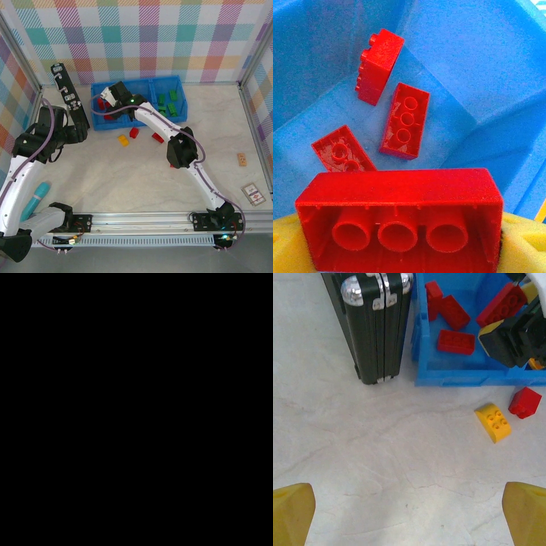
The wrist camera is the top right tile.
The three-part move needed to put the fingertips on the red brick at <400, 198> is 0.1 centimetres to the left, 2.6 centimetres up and 1.5 centimetres back.
